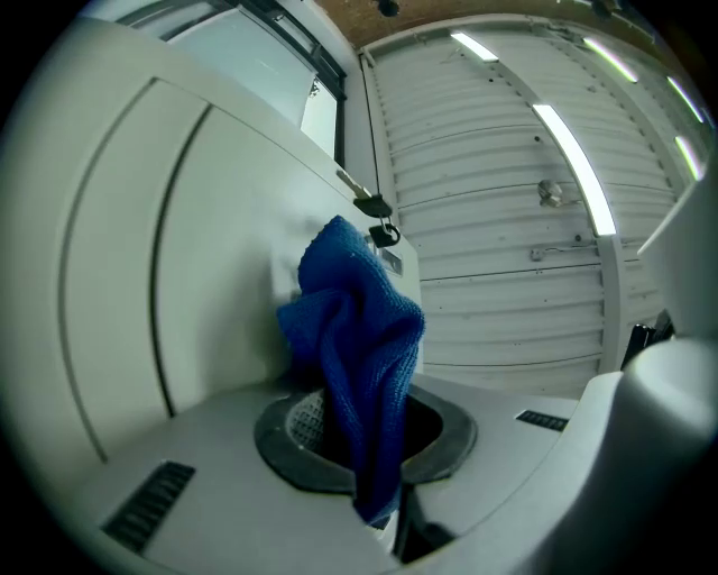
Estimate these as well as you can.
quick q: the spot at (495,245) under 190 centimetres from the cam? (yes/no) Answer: yes
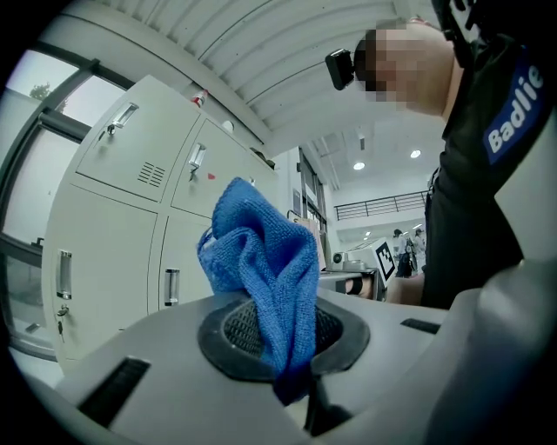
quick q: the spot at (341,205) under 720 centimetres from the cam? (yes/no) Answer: yes
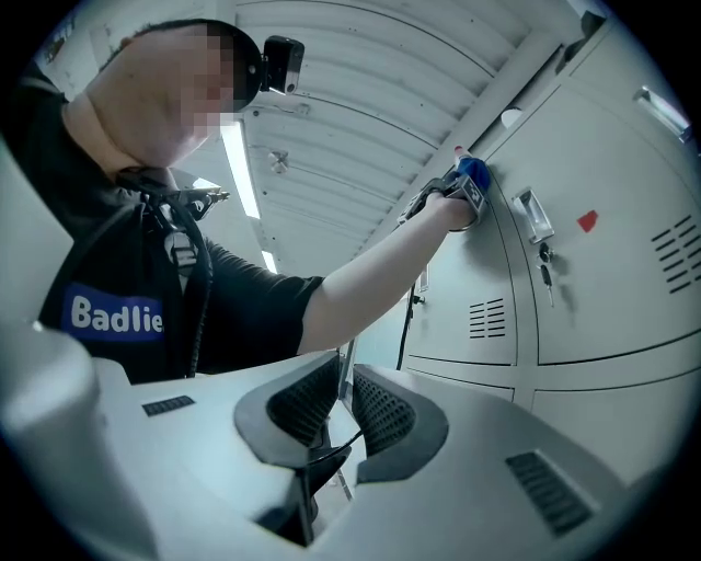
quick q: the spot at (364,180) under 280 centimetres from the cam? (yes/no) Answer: yes
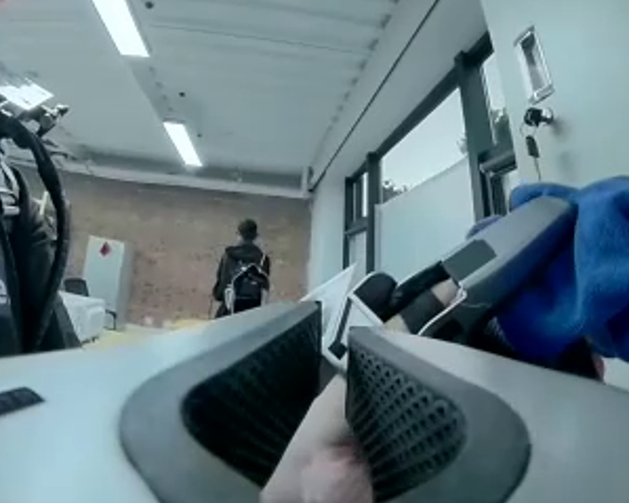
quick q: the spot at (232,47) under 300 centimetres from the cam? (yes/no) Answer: yes
